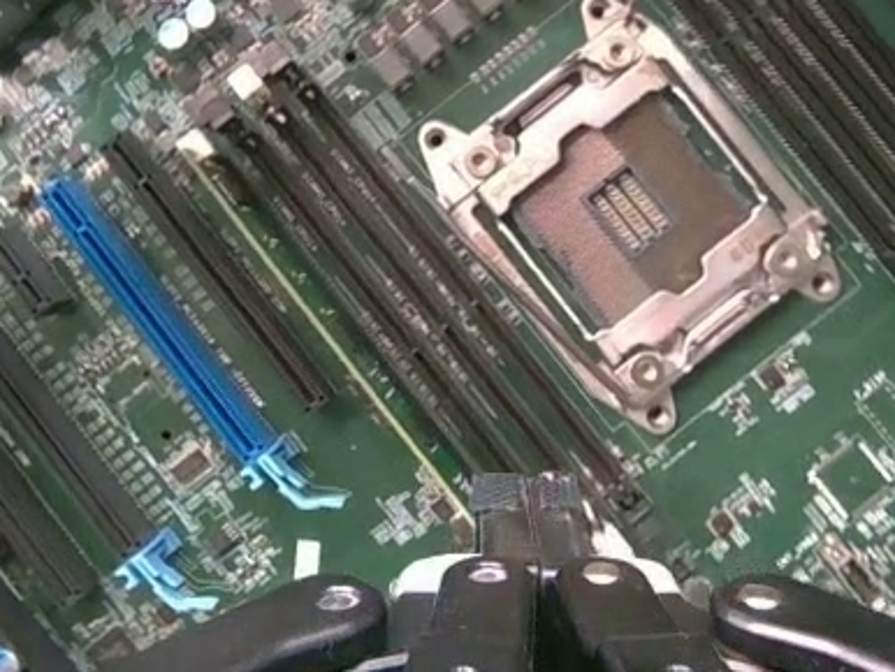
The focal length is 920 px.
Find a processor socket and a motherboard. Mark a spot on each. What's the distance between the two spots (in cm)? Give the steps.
Processor socket: at (634, 212), depth ≈ 24.3 cm
Motherboard: at (406, 181), depth ≈ 24.6 cm
Gap across the image ≈ 6.1 cm
Depth gap = 24.6 - 24.3 = 0.3 cm
Total distance = √(gap across the image² + depth gap²) = √(6.1² + 0.3²) = 6.1 cm
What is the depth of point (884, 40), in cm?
24.1
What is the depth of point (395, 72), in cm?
24.1
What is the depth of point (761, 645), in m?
0.095
